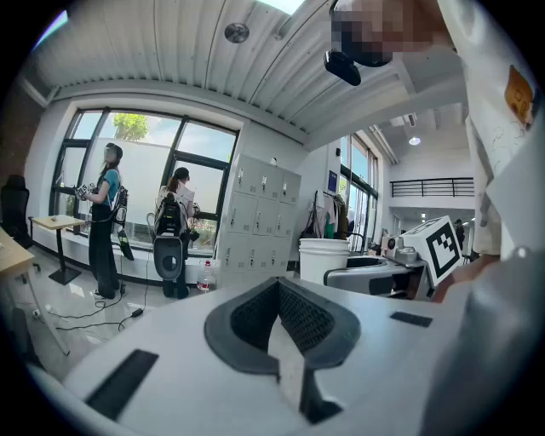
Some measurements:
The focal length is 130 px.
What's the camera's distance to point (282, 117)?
6.3 ft.
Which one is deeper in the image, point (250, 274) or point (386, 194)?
Point (386, 194).
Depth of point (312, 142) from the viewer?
6.8 ft.
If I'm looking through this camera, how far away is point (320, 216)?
7.3 ft.
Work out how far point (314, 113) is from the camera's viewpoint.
5.5 ft.
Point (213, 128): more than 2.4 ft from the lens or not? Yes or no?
Yes.
